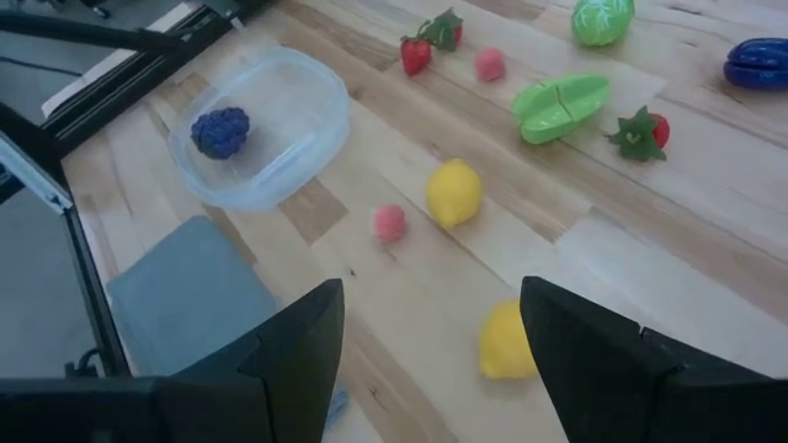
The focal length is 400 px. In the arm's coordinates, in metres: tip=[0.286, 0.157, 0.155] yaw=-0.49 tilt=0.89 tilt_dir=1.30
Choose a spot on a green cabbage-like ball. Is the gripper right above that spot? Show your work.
Green cabbage-like ball: at (601, 20)
Going straight down, the gripper lands at: (482, 373)
Error right in the image ~ 0.127 m
Error up in the image ~ 0.275 m
Image right, in the arm's axes = (cos(yaw), sin(yaw)) = (cos(-0.49), sin(-0.49)) = (0.882, -0.471)
Image up, in the arm's axes = (-sin(yaw), cos(yaw)) = (0.471, 0.882)
Move = error right * image right + error up * image up = 0.127 * (0.882, -0.471) + 0.275 * (0.471, 0.882) = (0.242, 0.183) m
New position = tip + move = (0.286, 0.157) + (0.242, 0.183) = (0.528, 0.340) m
Length of the move = sqrt(0.242**2 + 0.183**2) = 0.303 m
Lined up (within 0.02 m)? 0.303 >= 0.02, so no
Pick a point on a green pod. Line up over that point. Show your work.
Green pod: at (560, 103)
Going straight down, the gripper lands at: (482, 373)
Error right in the image ~ 0.079 m
Error up in the image ~ 0.190 m
Image right, in the arm's axes = (cos(yaw), sin(yaw)) = (cos(-0.49), sin(-0.49)) = (0.882, -0.471)
Image up, in the arm's axes = (-sin(yaw), cos(yaw)) = (0.471, 0.882)
Move = error right * image right + error up * image up = 0.079 * (0.882, -0.471) + 0.190 * (0.471, 0.882) = (0.159, 0.130) m
New position = tip + move = (0.286, 0.157) + (0.159, 0.130) = (0.445, 0.287) m
Length of the move = sqrt(0.159**2 + 0.130**2) = 0.205 m
Lined up before the move (within 0.02 m)? 0.205 >= 0.02, so no
